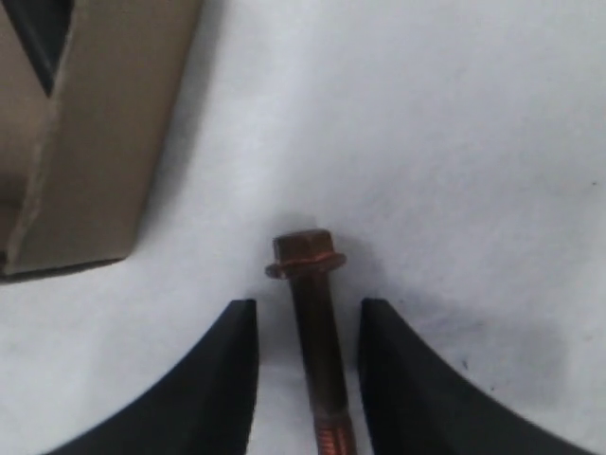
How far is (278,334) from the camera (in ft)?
0.42

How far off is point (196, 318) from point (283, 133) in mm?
56

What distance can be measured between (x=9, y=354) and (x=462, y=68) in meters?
0.15

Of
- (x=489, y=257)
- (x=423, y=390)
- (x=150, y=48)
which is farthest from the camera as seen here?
(x=489, y=257)

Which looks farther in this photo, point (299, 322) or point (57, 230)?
point (299, 322)

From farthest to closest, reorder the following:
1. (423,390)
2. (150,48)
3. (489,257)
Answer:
(489,257), (150,48), (423,390)

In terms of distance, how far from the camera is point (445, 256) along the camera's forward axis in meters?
0.12

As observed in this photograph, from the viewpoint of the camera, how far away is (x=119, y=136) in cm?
9.9

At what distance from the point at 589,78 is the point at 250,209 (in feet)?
0.31

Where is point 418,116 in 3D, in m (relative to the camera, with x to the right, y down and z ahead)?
(0.030, -0.024, 0.125)

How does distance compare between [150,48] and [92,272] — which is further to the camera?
[92,272]

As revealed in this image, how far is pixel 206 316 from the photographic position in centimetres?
12.8

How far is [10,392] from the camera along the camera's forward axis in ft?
0.43

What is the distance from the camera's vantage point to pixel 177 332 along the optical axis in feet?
0.42

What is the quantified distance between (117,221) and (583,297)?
0.12 metres

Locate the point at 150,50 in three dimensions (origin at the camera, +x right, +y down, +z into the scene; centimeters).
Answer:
(-3.3, -3.4, 10.2)

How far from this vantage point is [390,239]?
4.91 inches

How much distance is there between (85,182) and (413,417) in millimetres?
72

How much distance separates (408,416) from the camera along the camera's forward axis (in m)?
0.07

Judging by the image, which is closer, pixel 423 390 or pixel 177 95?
pixel 423 390

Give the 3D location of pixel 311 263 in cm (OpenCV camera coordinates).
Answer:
(0.2, 1.3, 10.9)

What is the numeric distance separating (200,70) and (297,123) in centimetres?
3.1

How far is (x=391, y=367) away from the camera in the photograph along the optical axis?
0.09 meters
